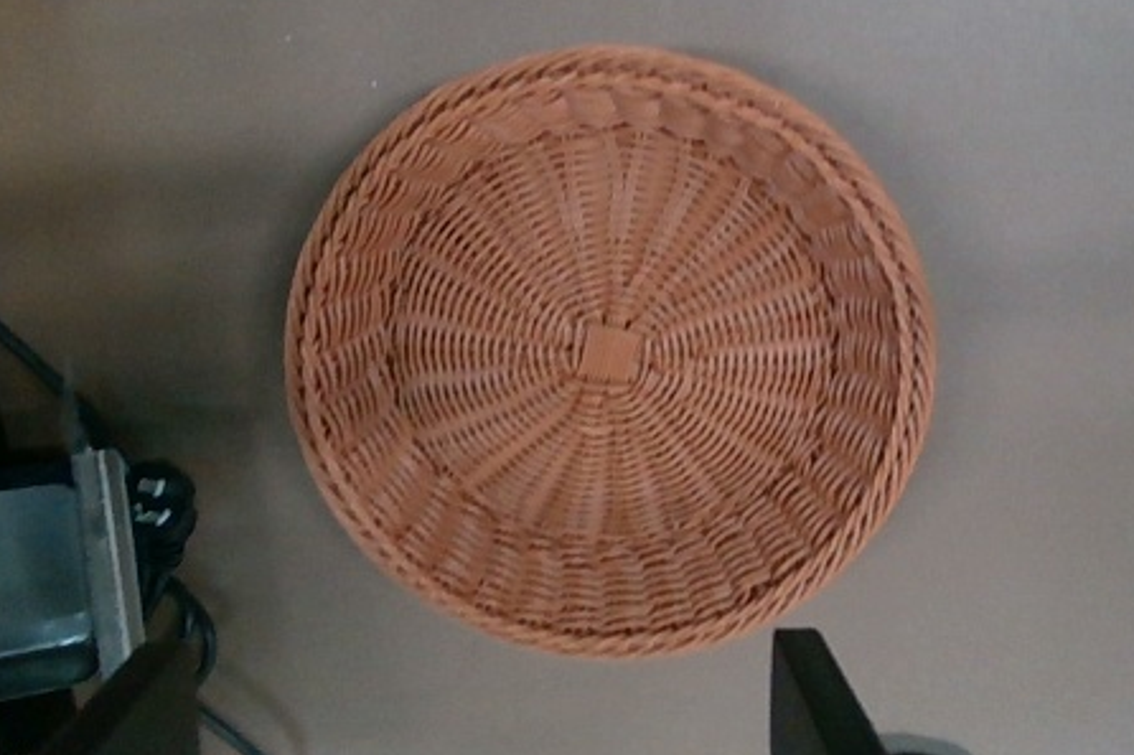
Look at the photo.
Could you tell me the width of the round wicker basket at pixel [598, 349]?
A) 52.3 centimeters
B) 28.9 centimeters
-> B
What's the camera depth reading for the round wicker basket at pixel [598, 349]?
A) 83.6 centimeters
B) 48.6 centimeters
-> B
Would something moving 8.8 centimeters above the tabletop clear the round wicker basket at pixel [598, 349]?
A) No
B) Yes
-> B
